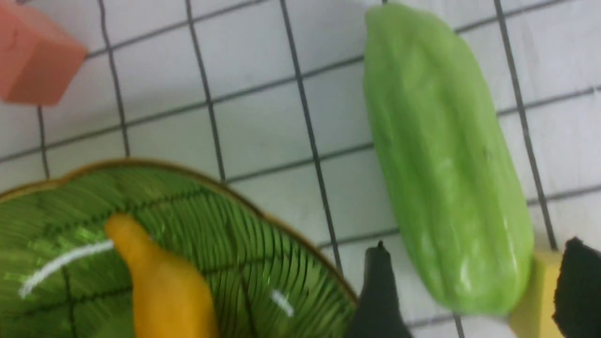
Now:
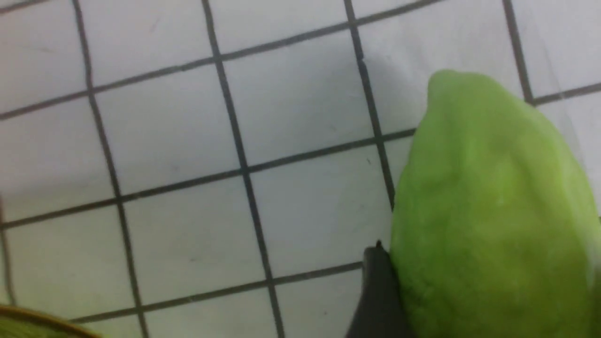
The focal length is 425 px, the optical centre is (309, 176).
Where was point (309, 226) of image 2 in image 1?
[345, 119]
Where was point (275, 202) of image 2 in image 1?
[321, 102]
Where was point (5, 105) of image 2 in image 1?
[125, 35]
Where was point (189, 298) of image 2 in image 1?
[260, 170]
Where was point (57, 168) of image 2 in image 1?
[164, 80]
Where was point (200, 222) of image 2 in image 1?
[267, 117]
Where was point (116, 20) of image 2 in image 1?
out of view
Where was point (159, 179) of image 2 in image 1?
[238, 87]
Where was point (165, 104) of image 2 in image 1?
[241, 32]
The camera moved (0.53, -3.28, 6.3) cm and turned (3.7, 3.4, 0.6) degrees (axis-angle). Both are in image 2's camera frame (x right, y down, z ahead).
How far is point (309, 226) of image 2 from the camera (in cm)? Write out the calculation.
In image 1: (345, 119)
Lens distortion: small
Corrected for the turn = (345, 119) rotated by (-3.7, -3.4, -0.6) degrees = (319, 147)
Shift in y = 147 - 226 = -79 px
Pixels from centre = 147 - 176 = -29 px
Depth = (focal length * move down - pixels from centre * move ahead) / shift = (425 * (-3.28) - (-29) * 6.3) / (-79) = (-1394 - (-182.7)) / (-79) = -1211.3 / (-79) = 15.3 cm
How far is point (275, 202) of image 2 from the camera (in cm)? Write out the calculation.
In image 1: (321, 102)
Lens distortion: small
Corrected for the turn = (321, 102) rotated by (-3.7, -3.4, -0.6) degrees = (295, 130)
Shift in y = 130 - 202 = -72 px
Pixels from centre = 130 - 176 = -46 px
Depth = (focal length * move down - pixels from centre * move ahead) / shift = (425 * (-3.28) - (-46) * 6.3) / (-72) = (-1394 - (-289.8)) / (-72) = -1104.2 / (-72) = 15.3 cm
